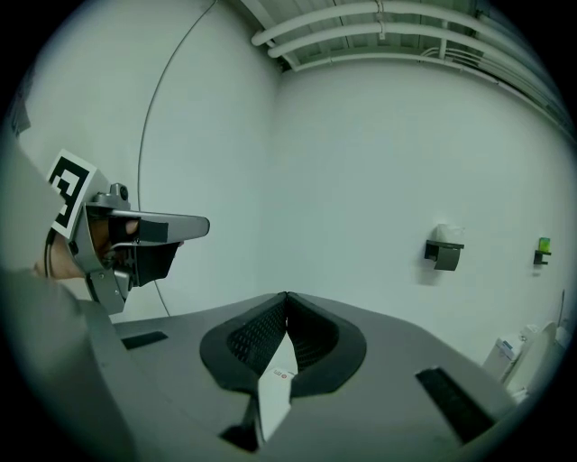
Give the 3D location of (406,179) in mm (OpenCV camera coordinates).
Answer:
(642, -272, 594)

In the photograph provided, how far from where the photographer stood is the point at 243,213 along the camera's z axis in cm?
82.8

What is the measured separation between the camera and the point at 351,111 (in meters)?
0.710

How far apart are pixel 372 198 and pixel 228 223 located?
0.816 m

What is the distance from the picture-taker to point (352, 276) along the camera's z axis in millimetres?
723

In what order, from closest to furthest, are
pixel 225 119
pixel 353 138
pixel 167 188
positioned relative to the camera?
pixel 167 188, pixel 225 119, pixel 353 138

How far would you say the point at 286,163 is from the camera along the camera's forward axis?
92.2 centimetres

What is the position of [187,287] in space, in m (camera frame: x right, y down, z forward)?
(-0.469, 0.270, 0.509)

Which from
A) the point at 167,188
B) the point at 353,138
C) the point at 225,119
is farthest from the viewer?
the point at 353,138

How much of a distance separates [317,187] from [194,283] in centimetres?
86.1

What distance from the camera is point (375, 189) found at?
674 mm

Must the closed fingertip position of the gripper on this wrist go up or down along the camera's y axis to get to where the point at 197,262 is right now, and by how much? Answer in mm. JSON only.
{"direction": "down", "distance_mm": 107}

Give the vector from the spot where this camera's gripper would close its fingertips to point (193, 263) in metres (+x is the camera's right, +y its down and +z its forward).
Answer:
(-0.436, 0.107, 0.435)

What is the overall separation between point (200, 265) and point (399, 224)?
40.99 inches

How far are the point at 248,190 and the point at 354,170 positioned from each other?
667mm

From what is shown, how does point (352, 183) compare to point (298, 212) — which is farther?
point (298, 212)

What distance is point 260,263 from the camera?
1.008 meters

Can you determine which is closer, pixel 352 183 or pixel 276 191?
pixel 352 183

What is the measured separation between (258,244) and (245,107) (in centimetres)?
96.4

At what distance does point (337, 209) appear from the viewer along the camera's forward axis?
76.9 cm

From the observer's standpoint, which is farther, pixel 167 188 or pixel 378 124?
pixel 378 124

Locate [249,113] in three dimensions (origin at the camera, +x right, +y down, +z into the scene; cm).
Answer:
(-27.4, -78.1, 74.3)

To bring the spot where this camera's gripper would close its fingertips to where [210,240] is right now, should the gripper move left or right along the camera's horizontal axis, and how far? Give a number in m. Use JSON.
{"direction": "left", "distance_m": 0.390}

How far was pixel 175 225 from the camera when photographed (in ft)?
0.352

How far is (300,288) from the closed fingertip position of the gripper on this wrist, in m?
0.835

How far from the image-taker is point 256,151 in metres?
0.865

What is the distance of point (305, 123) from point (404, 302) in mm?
1342
